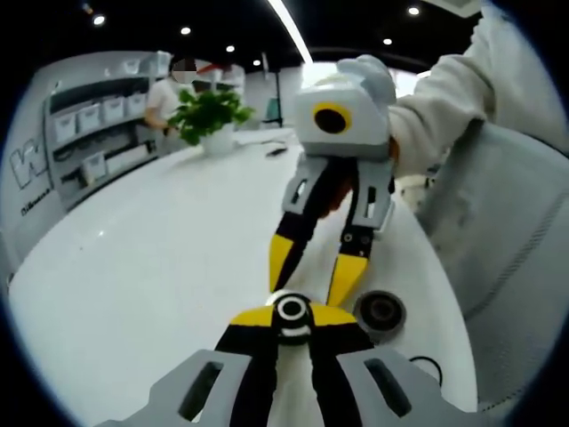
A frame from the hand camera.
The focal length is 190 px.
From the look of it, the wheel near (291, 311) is 4.7 inches from the camera.
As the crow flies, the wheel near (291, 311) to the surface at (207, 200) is 11.1 inches.
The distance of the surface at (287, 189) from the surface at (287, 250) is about 2.2 inches.
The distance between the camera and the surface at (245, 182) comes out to 15.8 inches.
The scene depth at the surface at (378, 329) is 4.0 inches.
